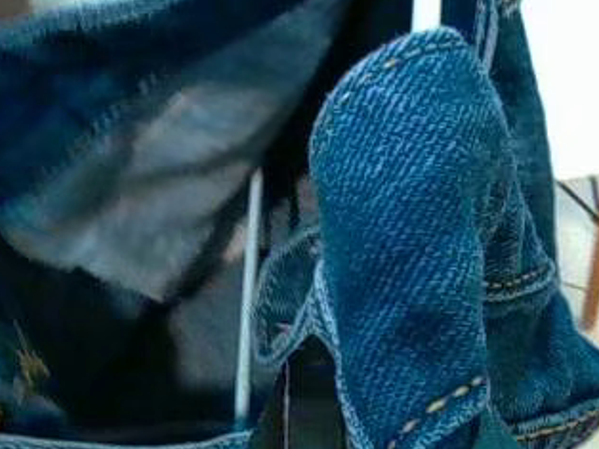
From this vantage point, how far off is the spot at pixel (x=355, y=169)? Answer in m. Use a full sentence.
The distance from the camera to the spot at pixel (x=355, y=169) is 0.076 meters.
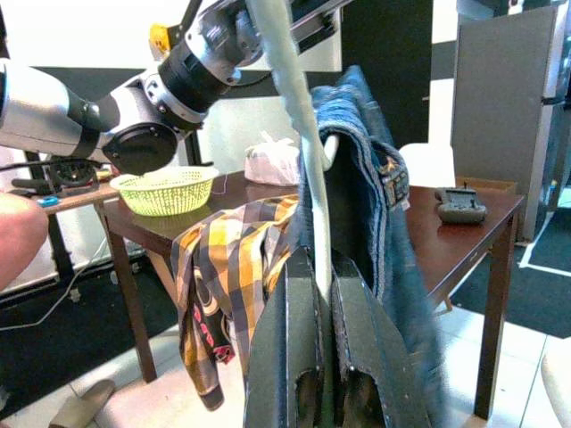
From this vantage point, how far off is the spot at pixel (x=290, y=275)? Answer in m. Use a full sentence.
The distance from the camera to the spot at pixel (x=290, y=275) is 0.081 meters.
